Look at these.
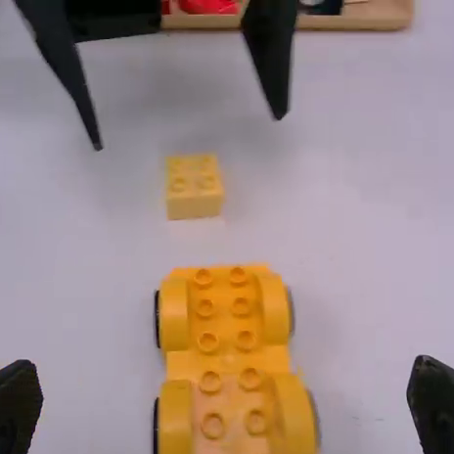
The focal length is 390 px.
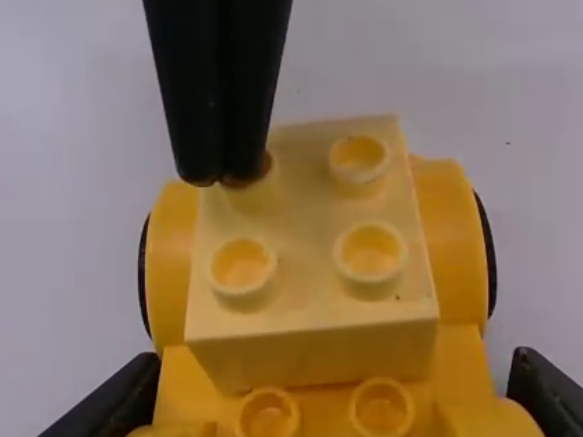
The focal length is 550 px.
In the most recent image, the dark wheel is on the right.
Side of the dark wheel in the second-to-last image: left.
